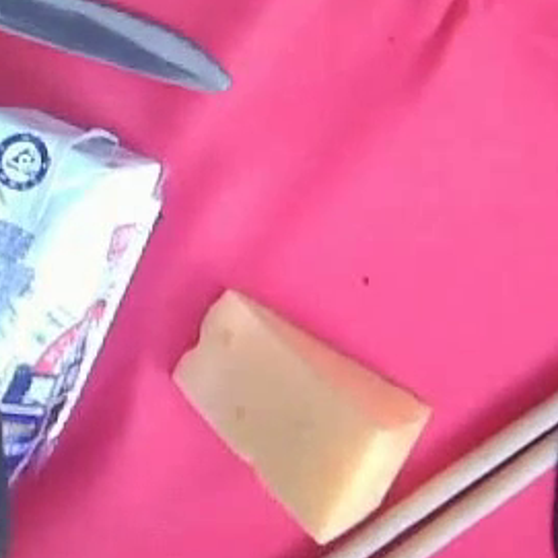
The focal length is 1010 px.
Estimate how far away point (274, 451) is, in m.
0.264
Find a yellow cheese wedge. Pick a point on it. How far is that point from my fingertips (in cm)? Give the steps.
Where the fingertips would meet: at (291, 467), depth ≈ 12.0 cm
Yellow cheese wedge: at (320, 427), depth ≈ 25.8 cm
Forward = object depth − fingertip depth = 25.8 − 12.0 = 13.8 cm
Right of the fingertips ≈ 0.9 cm
Down from the fingertips ≈ 2.9 cm
Straight-line distance = √(forward² + right² + down²) = √(13.8² + 0.9² + 2.9²) = 14.1 cm
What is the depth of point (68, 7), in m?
0.293
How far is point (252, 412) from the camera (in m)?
0.274
